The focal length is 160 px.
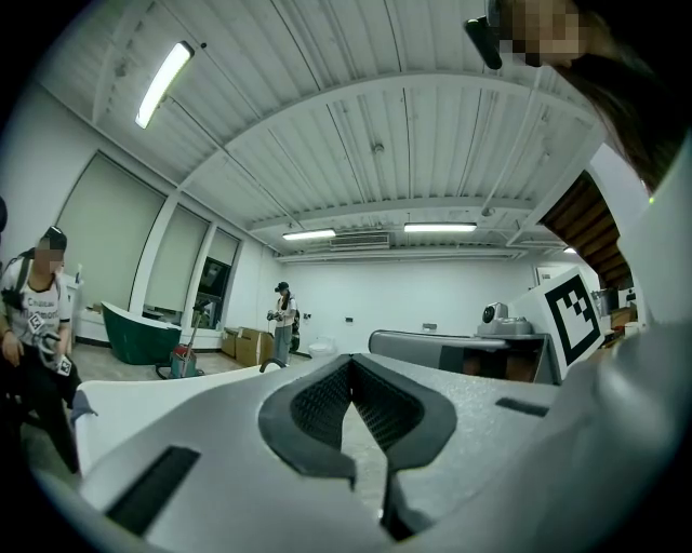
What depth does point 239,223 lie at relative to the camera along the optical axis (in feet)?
10.466

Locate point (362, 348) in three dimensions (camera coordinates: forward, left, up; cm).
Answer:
(355.4, -35.9, -169.3)

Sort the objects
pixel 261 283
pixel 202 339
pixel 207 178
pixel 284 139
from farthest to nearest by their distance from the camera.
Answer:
pixel 261 283 → pixel 202 339 → pixel 207 178 → pixel 284 139

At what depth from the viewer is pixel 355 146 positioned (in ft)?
5.419

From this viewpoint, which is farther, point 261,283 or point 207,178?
point 261,283

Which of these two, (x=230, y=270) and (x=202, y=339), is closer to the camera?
(x=202, y=339)

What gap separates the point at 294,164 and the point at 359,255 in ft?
7.743

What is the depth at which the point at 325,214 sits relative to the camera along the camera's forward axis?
279.7 cm

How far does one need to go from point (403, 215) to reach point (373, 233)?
0.736 m

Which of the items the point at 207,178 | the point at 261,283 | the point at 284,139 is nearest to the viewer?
the point at 284,139

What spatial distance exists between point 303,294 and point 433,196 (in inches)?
148.40

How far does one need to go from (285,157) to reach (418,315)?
3.801 meters

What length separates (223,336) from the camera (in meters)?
2.851

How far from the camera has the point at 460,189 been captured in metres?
2.002

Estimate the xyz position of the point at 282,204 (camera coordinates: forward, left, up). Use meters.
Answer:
(2.821, 1.211, 1.326)

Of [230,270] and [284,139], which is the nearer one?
[284,139]

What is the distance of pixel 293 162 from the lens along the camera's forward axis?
189.2 cm

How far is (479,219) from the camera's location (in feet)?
8.224

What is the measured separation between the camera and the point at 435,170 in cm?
180.0

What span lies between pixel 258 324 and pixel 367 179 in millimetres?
4142

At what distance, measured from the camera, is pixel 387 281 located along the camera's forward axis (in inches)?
150.72

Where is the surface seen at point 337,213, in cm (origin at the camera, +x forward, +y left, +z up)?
(272.3, 16.0, 107.0)

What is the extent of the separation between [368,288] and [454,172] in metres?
2.924
